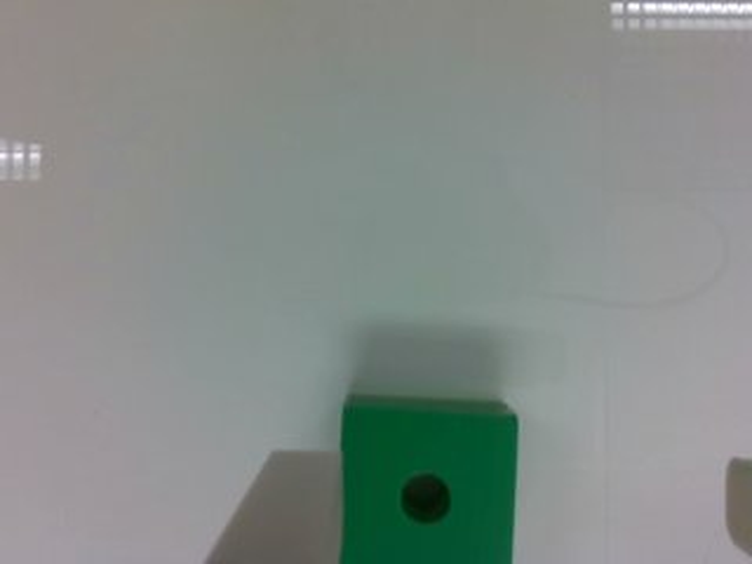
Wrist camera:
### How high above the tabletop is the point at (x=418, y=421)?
31 millimetres.

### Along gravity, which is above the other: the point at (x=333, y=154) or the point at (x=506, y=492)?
The point at (x=506, y=492).

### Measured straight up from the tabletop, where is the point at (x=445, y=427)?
31 millimetres.

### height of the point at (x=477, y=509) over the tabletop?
32 millimetres.

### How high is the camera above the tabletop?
272 millimetres.

